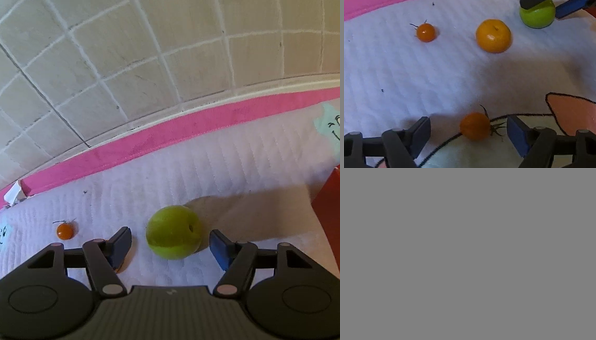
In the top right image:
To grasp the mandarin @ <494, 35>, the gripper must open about 4 centimetres.
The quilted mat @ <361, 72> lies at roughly 18 centimetres from the camera.
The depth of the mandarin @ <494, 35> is 20 centimetres.
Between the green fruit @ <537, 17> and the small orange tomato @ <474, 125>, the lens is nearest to the small orange tomato.
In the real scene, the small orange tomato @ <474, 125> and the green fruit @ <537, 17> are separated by 16 centimetres, point to point.
